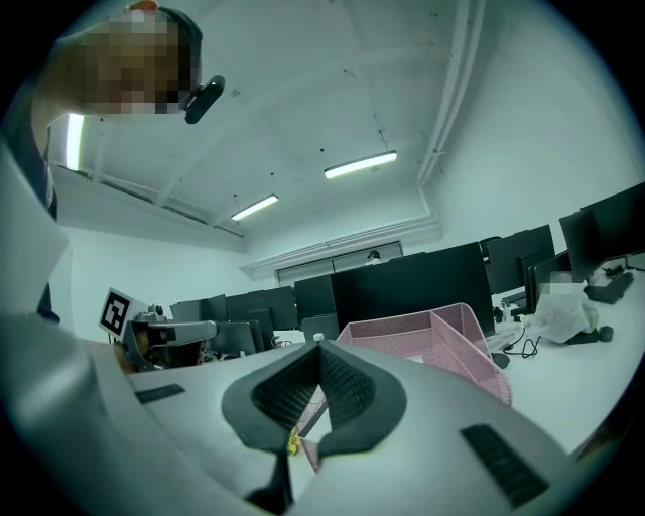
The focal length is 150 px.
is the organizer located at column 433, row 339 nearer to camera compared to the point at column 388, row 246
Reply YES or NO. YES
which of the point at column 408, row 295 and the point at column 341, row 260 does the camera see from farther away The point at column 341, row 260
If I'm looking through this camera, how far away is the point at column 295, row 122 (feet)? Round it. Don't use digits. Six feet
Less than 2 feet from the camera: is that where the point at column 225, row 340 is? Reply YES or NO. NO
